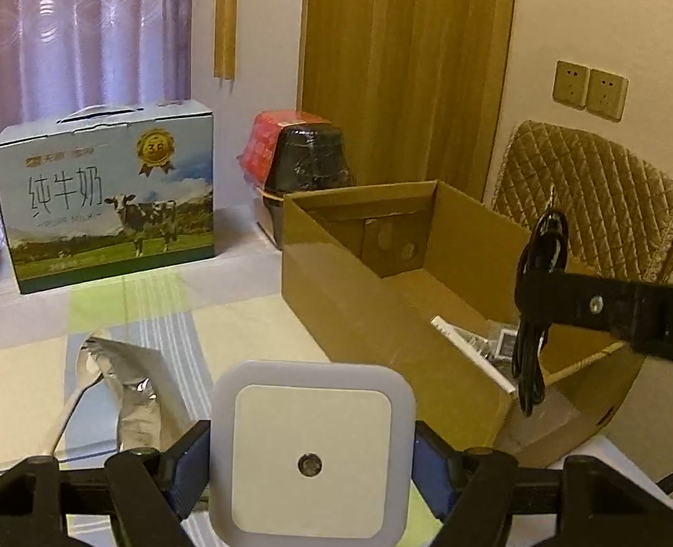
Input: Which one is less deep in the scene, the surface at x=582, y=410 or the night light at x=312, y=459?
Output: the night light at x=312, y=459
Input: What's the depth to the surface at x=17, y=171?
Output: approx. 43.9 cm
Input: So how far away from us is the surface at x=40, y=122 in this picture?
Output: approx. 49.6 cm
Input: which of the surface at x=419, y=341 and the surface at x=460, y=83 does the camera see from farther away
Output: the surface at x=460, y=83
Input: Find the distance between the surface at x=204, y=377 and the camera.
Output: approx. 42.2 cm
